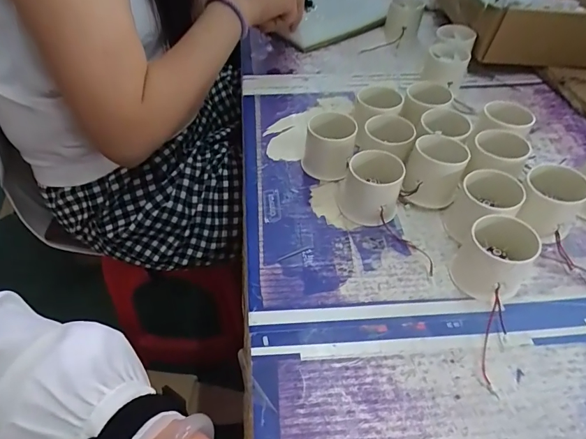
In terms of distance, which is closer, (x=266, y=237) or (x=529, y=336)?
(x=529, y=336)

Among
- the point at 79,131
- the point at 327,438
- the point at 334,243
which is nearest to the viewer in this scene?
the point at 327,438

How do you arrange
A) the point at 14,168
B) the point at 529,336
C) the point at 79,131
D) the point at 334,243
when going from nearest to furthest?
1. the point at 529,336
2. the point at 334,243
3. the point at 79,131
4. the point at 14,168

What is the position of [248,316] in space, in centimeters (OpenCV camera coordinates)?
(-3.7, 7.9, 32.8)

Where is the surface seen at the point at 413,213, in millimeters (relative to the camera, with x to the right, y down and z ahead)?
(119, -4, 416)

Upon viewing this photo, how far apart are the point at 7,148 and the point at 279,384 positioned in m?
0.551

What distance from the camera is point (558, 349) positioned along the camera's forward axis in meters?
0.319

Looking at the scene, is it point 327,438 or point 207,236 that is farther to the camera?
point 207,236

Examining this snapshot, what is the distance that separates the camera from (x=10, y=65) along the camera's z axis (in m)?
0.461

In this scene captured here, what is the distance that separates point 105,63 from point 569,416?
0.527m

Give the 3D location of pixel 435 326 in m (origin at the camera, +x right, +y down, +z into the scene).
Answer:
(0.113, 0.086, 0.330)

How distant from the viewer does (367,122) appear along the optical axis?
1.453 ft

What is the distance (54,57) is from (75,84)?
4.9 cm

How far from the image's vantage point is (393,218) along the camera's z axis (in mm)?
407

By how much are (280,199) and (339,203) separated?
0.195 ft

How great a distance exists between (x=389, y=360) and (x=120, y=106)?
46.1cm

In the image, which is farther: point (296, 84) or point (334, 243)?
point (296, 84)

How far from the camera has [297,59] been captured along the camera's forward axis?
0.629 metres

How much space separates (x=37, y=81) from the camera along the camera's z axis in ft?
1.549

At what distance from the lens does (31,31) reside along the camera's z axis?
442 millimetres

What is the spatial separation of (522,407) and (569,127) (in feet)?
1.246

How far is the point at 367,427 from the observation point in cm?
27.4

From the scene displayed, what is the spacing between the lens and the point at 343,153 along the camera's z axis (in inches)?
17.03
